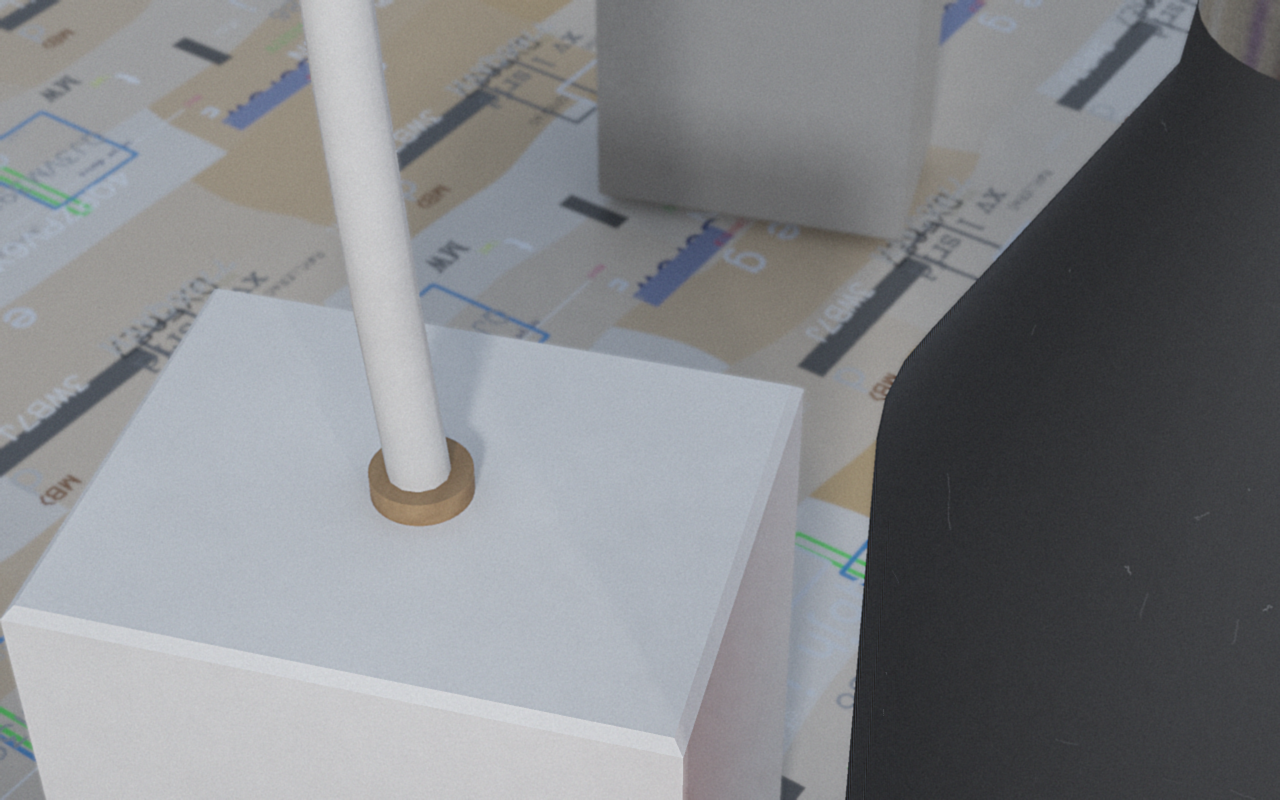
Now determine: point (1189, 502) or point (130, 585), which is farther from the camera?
Point (130, 585) is deeper.
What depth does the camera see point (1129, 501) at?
0.249 meters from the camera.
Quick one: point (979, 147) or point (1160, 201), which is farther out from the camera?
Probably point (979, 147).
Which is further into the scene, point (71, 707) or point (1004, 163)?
The more distant is point (1004, 163).
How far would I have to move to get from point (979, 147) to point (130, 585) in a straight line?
approx 0.408 meters
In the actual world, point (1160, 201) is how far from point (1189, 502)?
approx 0.031 meters
